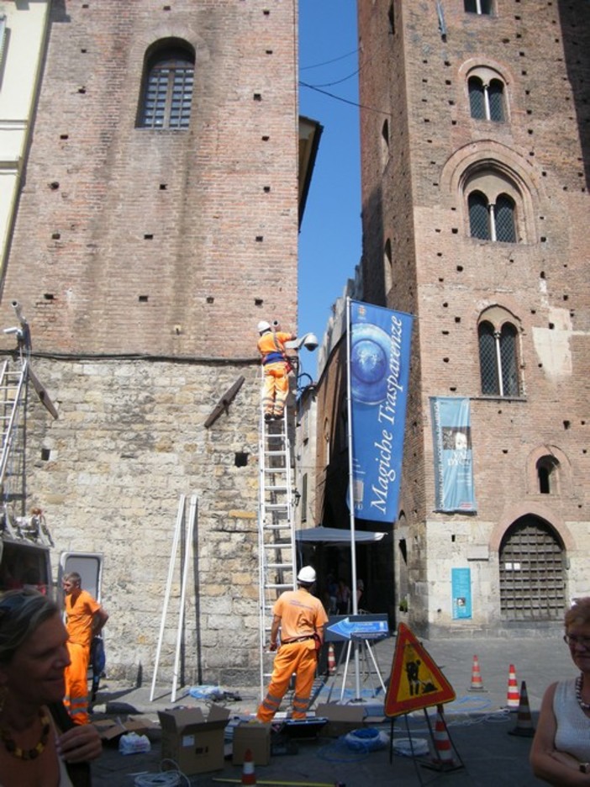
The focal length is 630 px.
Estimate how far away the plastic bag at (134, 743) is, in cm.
545.3
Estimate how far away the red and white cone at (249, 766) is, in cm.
427.7
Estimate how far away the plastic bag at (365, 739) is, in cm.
553.9
